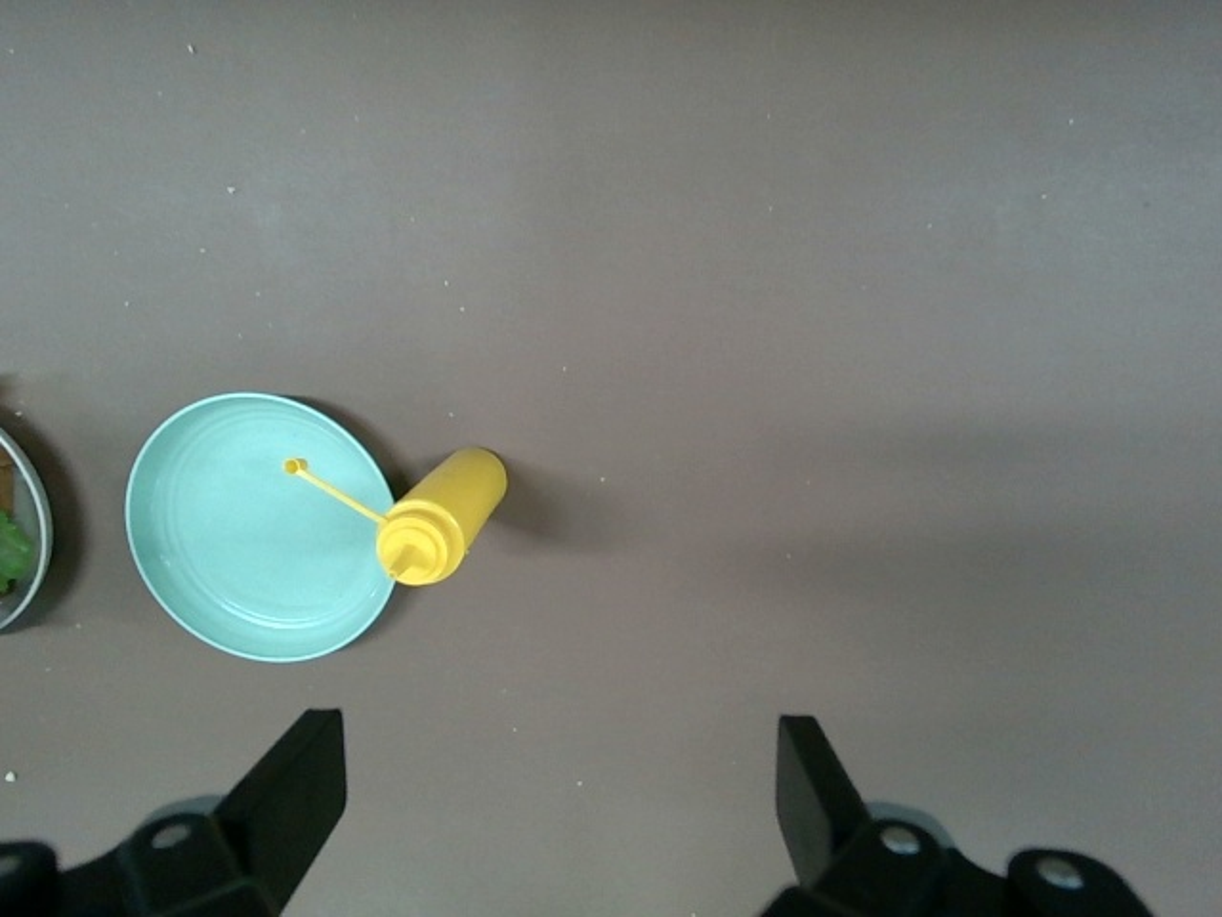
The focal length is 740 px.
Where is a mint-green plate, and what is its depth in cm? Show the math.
Pixel: (252, 558)
Edges: (259, 394), (259, 660)
Size in the image = 660 − 394 = 266 px
Actual size ≈ 19.7 cm
Distance from the camera = focal length × actual size / size in the image = 740 × 19.7 / 266 = 54.8 cm
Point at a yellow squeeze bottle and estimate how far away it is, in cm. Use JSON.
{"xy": [426, 533], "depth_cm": 37.9}
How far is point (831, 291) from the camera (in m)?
0.485
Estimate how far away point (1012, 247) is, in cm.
47.4
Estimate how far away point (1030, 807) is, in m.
0.561
